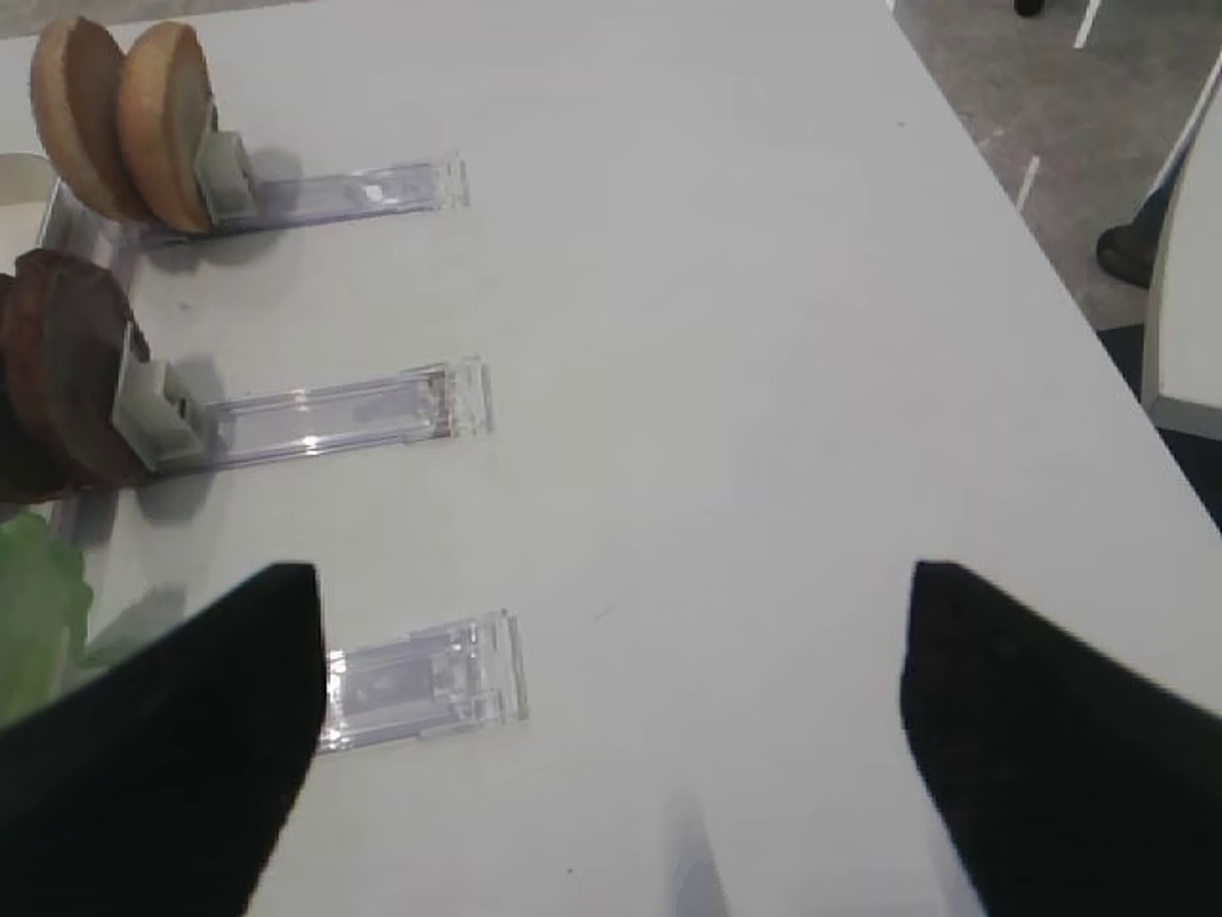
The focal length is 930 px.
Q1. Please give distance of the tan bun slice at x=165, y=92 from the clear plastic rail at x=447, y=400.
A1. approx 18.2 cm

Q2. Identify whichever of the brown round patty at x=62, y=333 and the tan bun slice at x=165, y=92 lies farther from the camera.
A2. It's the tan bun slice.

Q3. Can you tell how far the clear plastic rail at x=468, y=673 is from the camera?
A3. 33.4 cm or so.

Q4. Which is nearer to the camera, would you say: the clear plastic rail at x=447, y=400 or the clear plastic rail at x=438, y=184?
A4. The clear plastic rail at x=447, y=400 is nearer.

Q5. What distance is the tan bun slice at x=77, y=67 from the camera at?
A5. Around 39.9 cm.

